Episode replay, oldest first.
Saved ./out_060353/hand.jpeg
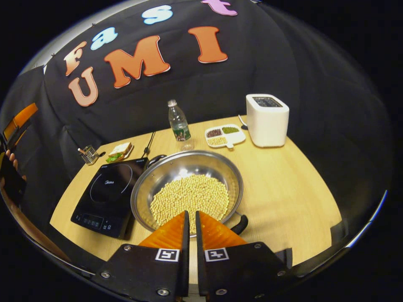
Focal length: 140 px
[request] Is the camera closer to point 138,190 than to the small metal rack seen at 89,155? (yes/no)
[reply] Yes
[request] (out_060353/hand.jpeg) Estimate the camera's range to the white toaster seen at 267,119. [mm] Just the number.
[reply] 346
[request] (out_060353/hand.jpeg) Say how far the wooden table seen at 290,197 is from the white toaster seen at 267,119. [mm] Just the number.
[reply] 243
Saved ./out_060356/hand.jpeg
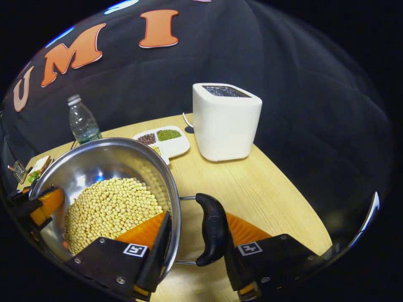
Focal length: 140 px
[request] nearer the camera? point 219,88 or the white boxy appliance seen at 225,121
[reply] white boxy appliance seen at 225,121
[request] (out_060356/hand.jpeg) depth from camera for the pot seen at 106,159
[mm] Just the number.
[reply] 167
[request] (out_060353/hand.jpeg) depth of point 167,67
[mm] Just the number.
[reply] 538
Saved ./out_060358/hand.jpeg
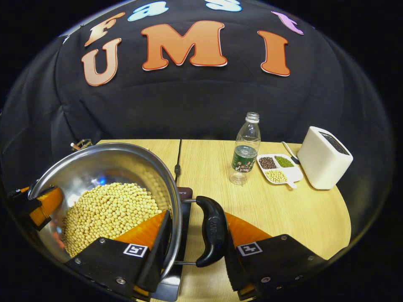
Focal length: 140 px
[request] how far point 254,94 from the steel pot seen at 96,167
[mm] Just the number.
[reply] 611
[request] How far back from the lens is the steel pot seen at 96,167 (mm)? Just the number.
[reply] 170
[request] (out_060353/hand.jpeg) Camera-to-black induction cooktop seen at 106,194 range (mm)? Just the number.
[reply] 275
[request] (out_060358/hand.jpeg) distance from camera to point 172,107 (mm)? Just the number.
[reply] 547
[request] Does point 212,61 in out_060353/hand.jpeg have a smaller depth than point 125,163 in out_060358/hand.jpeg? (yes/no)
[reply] No
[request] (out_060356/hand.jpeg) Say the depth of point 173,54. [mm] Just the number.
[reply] 390
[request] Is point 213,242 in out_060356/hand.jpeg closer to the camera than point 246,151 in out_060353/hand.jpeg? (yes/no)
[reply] Yes
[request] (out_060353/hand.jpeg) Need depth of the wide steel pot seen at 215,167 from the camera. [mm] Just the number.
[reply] 324
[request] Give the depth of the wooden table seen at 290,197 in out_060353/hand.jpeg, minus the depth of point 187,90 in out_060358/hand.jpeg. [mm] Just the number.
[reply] -254
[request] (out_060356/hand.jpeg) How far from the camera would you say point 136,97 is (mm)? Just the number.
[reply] 466
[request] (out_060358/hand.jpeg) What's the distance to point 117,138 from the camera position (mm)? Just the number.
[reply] 631
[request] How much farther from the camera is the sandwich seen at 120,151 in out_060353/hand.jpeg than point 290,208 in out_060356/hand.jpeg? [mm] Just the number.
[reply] 286
